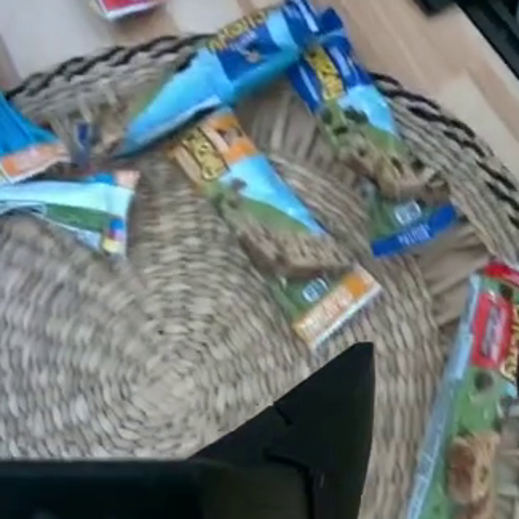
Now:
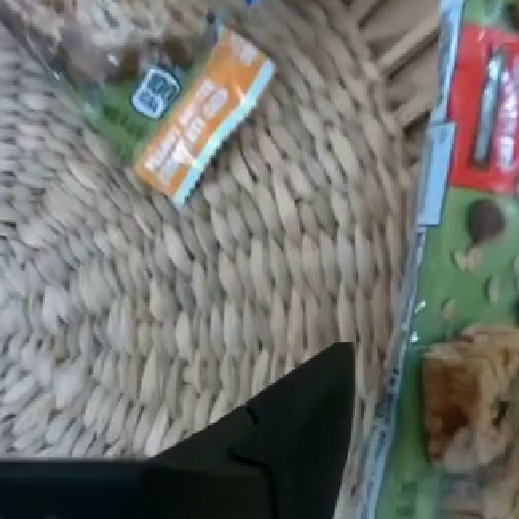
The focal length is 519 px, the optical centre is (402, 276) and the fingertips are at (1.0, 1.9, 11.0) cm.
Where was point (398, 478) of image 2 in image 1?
[431, 503]
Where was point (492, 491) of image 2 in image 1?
[475, 517]
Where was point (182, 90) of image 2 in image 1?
[329, 290]
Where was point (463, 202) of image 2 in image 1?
[474, 371]
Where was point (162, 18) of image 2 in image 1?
[328, 255]
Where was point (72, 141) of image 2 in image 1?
[252, 303]
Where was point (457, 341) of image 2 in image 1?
[466, 436]
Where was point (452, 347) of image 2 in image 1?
[463, 438]
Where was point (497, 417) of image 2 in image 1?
[482, 476]
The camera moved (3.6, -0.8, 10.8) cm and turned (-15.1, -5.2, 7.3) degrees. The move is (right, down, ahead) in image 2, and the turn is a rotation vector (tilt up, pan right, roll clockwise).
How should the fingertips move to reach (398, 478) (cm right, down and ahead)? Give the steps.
In image 1: (431, 503)
Lens distortion: small
Without the rotation = (431, 503) rotated by (15.1, 5.2, -7.3) degrees = (493, 348)
Disparity in y = 348 - 478 = -130 px
Pixels from centre = 348 - 276 = 72 px
Depth = (focal length * move down - pixels from centre * move ahead) / disparity = (519 * (-0.8) - 72 * 10.8) / (-130) = (-415.2 - 777.6) / (-130) = -1192.8 / (-130) = 9.2 cm
Right of the camera = (x - centre x) * depth / focal length = (398 - 402) * 9.2 / 519 = -0.1 cm
Down from the camera = (y - centre y) * depth / focal length = (478 - 276) * 9.2 / 519 = 3.6 cm
Offset = (right, down, depth) - fingertips = (-0.1, 3.6, 9.2) - (1.0, 1.9, 11.0) = (-1.1, 1.7, -1.8) cm
Between the fingers? yes
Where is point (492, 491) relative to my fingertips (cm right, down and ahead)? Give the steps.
In image 1: (475, 517)
Lens distortion: small
Without the rotation = (475, 517) rotated by (15.1, 5.2, -7.3) degrees = (536, 356)
Disparity in y = 356 - 491 = -135 px
Pixels from centre = 356 - 276 = 80 px
Depth = (focal length * move down - pixels from centre * move ahead) / disparity = (519 * (-0.8) - 80 * 10.8) / (-135) = (-415.2 - 864) / (-135) = -1279.2 / (-135) = 9.5 cm
Right of the camera = (x - centre x) * depth / focal length = (492 - 402) * 9.5 / 519 = 1.6 cm
Down from the camera = (y - centre y) * depth / focal length = (491 - 276) * 9.5 / 519 = 3.9 cm
Offset = (right, down, depth) - fingertips = (1.6, 3.9, 9.5) - (1.0, 1.9, 11.0) = (0.6, 2.0, -1.5) cm
Between the fingers? maybe
